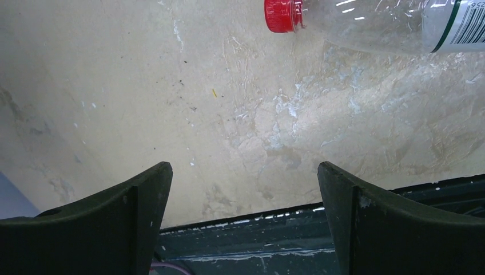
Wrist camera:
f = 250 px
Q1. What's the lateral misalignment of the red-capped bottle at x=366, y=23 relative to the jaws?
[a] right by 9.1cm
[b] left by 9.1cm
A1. a

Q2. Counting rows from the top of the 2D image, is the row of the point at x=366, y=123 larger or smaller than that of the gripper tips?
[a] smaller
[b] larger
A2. a

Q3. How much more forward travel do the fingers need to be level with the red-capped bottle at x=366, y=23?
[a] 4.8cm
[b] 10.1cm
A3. b

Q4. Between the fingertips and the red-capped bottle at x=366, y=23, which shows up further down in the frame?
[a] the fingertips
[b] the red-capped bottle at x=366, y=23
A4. a

